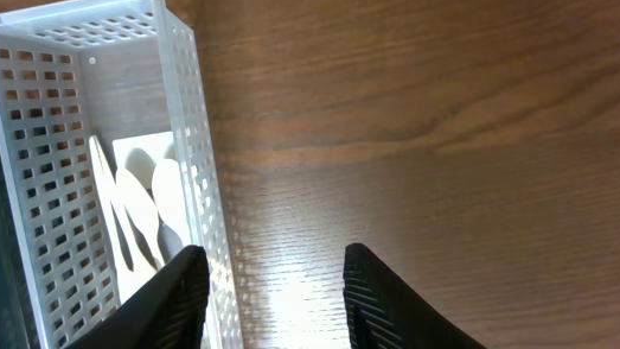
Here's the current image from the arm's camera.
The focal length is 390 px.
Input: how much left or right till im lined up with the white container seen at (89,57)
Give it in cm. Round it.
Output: Estimate: 15 cm left.
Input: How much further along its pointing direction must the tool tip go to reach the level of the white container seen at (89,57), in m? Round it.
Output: Close to 0.24 m.
